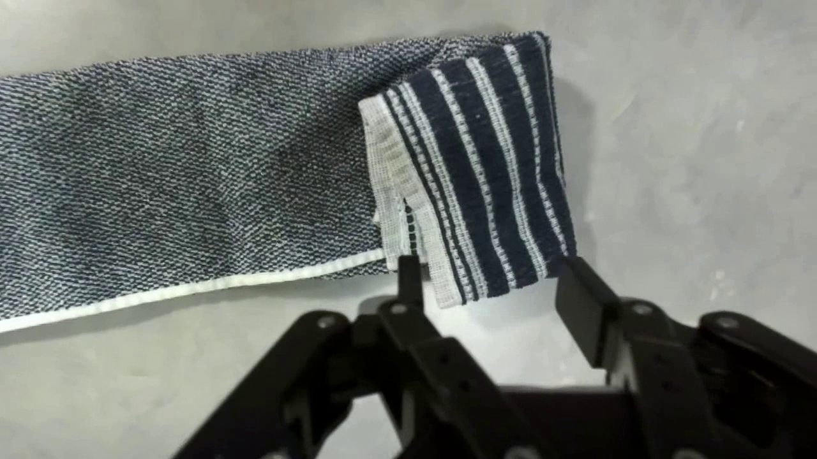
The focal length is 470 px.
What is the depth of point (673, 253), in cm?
33.7
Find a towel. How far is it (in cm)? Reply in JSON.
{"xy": [208, 173], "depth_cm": 28.6}
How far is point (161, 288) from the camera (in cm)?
29.3
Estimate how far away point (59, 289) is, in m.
0.287
